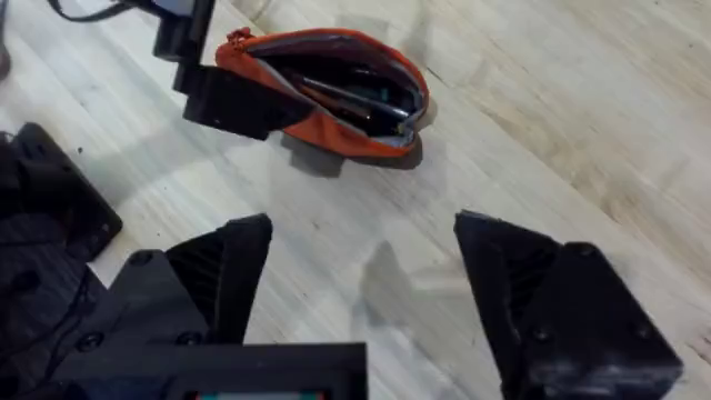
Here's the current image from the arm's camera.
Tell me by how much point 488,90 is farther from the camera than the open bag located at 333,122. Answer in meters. 0.056
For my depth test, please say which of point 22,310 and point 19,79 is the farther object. point 22,310
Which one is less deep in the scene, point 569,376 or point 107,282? point 569,376
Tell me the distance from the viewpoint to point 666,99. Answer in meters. 0.394
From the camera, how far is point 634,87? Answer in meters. 0.401
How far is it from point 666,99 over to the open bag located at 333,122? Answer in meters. 0.323
